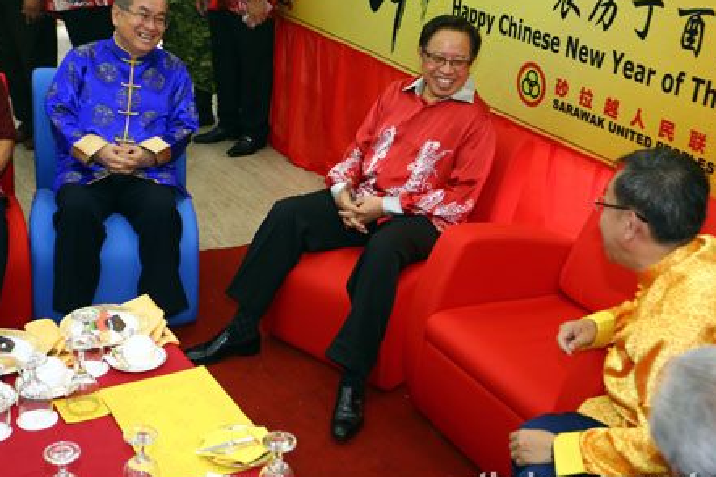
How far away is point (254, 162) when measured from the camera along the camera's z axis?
4696 millimetres

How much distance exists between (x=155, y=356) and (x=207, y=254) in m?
1.52

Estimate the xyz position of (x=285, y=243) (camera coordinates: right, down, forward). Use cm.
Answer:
(-24, 2, 276)

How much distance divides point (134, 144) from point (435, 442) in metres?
1.44

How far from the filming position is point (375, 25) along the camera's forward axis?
3925 mm

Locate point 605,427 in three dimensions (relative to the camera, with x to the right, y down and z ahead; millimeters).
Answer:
(512, 391, 1747)

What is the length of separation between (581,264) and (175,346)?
4.00 feet

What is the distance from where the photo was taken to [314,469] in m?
2.35

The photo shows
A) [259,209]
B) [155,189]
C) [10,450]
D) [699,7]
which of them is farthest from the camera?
[259,209]

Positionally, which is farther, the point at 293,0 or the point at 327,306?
the point at 293,0

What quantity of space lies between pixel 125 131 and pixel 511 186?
1382mm

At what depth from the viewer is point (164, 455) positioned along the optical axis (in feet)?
5.66

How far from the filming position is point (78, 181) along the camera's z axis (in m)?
2.86

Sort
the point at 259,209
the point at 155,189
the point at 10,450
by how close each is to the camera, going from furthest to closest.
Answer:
the point at 259,209
the point at 155,189
the point at 10,450

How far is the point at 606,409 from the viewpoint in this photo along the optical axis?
1874mm

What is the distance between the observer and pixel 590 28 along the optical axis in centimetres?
275

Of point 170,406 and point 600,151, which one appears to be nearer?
point 170,406

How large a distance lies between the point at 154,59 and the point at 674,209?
6.47ft

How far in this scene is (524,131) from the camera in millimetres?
3116

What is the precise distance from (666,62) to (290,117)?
2.61 m

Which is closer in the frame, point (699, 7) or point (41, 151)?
point (699, 7)

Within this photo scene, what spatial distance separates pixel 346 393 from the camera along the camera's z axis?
2.54 meters

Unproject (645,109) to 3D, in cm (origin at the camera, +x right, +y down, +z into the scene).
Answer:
(89, -40, 261)
